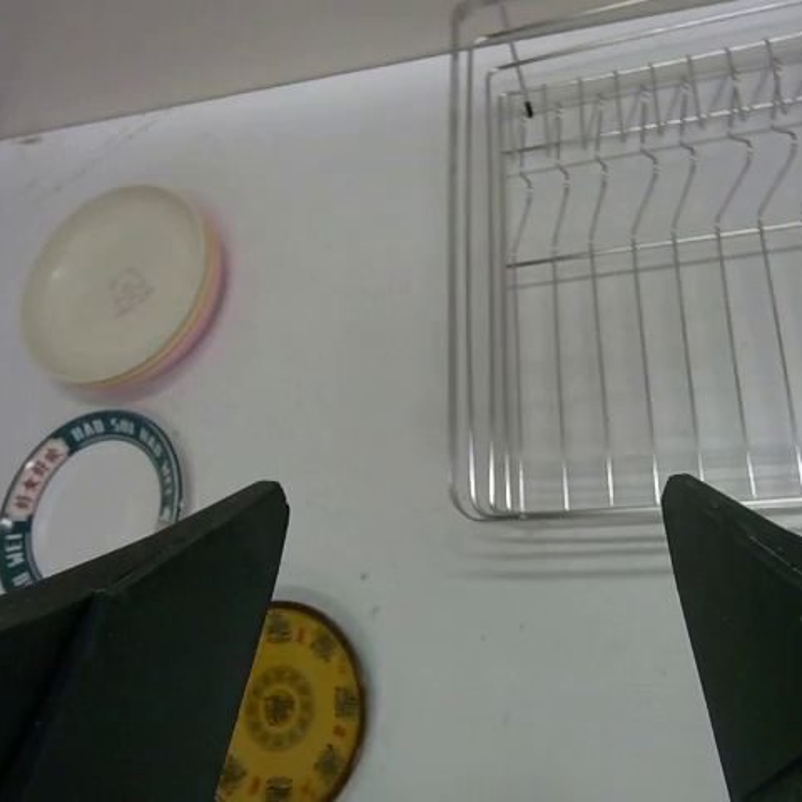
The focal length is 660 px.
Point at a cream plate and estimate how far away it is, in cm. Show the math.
Position in the image: (119, 284)
Edge pixels: (54, 375), (174, 195)
Span in pixels = sqrt((174 - 54)**2 + (375 - 195)**2) = 216 px
True span ~ 20.1 cm
Depth = focal length * true span / span in pixels = 660 * 20.1 / 216 = 61.4 cm
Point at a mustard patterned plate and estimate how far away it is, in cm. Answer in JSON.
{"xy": [299, 709], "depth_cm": 46.0}
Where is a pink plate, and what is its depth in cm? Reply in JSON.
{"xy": [209, 309], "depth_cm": 59.1}
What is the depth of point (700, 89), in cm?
54.4
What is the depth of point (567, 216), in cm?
53.9
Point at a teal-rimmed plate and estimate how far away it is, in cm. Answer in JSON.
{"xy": [84, 493], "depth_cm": 56.9}
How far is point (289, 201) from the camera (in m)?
0.625
